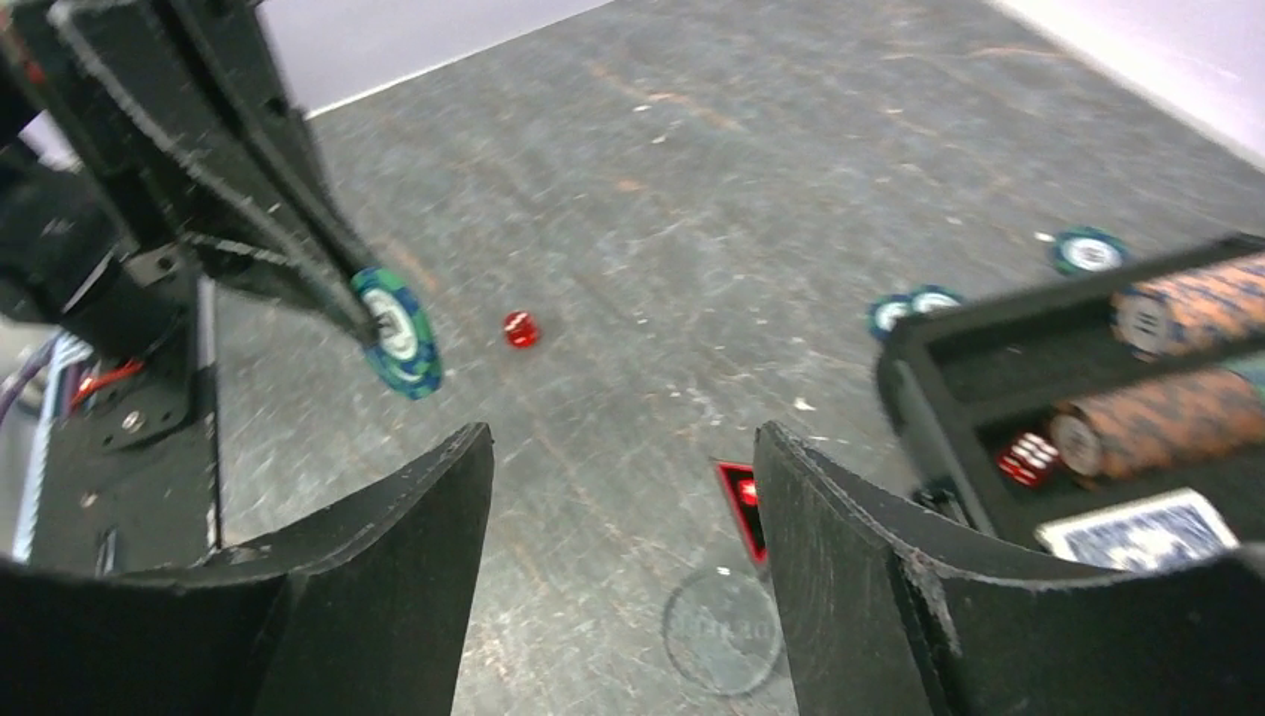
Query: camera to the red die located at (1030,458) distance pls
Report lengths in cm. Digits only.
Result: 29.1
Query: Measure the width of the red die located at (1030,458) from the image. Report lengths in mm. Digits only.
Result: 23
